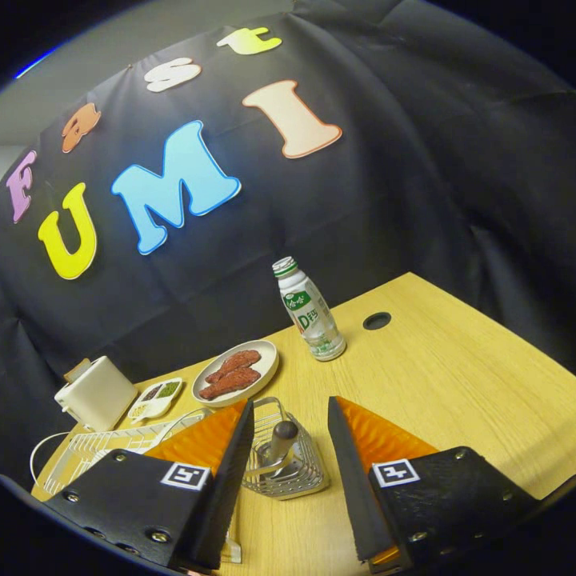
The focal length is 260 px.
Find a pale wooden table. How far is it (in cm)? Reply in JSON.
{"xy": [454, 384], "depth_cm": 23.8}
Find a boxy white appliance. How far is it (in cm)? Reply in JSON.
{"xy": [95, 393], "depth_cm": 47.5}
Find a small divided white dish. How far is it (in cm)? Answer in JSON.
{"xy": [156, 399], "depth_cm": 51.7}
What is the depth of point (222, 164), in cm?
55.0
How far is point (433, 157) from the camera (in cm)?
50.3
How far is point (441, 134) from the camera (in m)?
0.432
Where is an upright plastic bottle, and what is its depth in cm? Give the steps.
Position in the image: (311, 310)
Edges: (290, 318), (325, 300)
Apparent size = √((325 - 290)² + (318 - 300)²) = 39 px
Real size ≈ 6.0 cm
Distance from the camera = focal length · real size / apparent size = 260 · 6.0 / 39 = 40.0 cm
